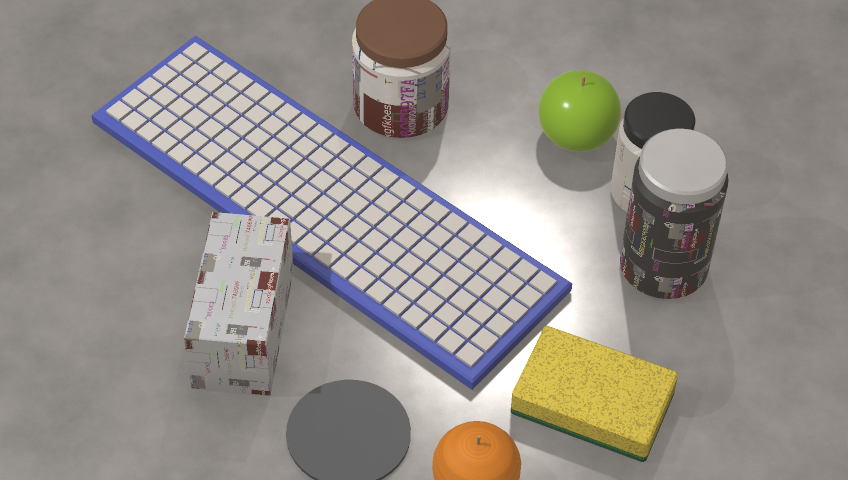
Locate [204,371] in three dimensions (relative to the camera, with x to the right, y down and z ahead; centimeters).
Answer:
(-17.2, 10.3, 144.0)

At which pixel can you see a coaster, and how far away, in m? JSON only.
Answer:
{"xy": [348, 432], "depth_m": 1.434}

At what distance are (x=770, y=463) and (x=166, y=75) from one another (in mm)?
633

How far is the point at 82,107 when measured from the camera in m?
1.65

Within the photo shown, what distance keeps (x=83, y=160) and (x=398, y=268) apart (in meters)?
0.30

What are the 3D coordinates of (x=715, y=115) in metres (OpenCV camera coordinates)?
(0.261, -0.112, 1.651)

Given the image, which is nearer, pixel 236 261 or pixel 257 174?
pixel 236 261

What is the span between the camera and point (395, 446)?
142.6 cm

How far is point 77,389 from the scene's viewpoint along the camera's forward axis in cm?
145.9

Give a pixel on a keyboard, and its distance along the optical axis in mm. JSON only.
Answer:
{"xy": [337, 209], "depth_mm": 1555}

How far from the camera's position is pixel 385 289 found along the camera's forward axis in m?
1.50

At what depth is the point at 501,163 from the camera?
1.61 meters

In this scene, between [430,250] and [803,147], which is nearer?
[430,250]

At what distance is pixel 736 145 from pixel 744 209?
0.240 ft

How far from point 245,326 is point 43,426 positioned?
0.591ft

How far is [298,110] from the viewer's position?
5.329 ft

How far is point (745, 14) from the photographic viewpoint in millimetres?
1731

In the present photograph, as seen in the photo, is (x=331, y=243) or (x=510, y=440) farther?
(x=331, y=243)

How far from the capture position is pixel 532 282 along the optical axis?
151.1 centimetres
